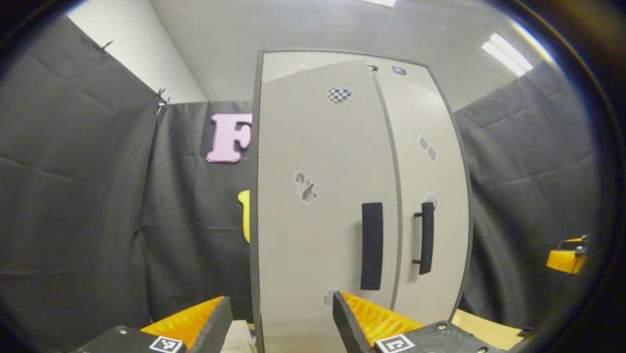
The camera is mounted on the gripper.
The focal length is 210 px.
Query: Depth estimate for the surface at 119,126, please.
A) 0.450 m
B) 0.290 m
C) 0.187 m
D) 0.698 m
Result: D
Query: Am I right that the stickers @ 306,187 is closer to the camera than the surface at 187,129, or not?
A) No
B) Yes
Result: B
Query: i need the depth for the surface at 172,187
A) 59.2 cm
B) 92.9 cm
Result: B
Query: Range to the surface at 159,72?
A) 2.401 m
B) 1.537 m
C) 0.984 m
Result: B
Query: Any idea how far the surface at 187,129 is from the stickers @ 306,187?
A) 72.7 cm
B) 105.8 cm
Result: B
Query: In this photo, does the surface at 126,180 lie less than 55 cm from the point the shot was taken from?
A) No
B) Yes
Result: A
